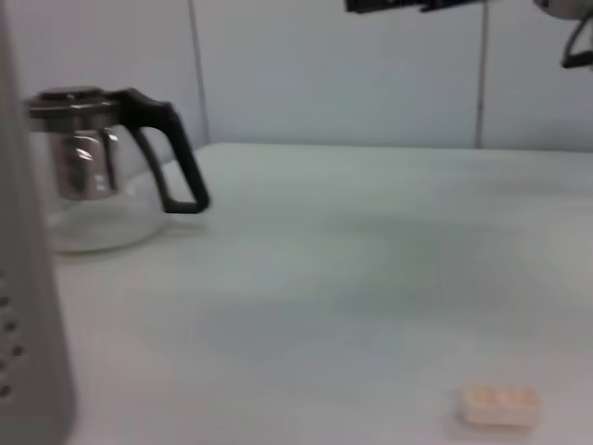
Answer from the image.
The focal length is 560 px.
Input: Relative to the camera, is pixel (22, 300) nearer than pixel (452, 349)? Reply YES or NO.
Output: YES
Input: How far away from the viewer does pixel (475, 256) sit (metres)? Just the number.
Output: 0.417
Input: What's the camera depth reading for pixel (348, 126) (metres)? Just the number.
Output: 0.783
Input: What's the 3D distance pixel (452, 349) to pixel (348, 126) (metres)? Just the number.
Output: 0.521
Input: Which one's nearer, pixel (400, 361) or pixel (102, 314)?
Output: pixel (400, 361)
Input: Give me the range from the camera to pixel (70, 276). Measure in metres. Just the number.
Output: 0.414
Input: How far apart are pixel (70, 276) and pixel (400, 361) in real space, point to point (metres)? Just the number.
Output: 0.250
